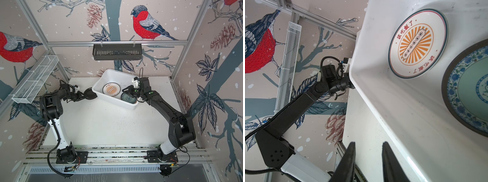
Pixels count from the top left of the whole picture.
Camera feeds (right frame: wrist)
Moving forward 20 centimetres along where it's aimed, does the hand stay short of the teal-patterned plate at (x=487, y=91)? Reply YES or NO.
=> NO
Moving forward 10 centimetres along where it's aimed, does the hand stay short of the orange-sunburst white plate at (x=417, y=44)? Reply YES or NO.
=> YES
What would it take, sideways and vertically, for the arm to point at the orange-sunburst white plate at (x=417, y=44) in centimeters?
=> right 14.2, then up 5.2
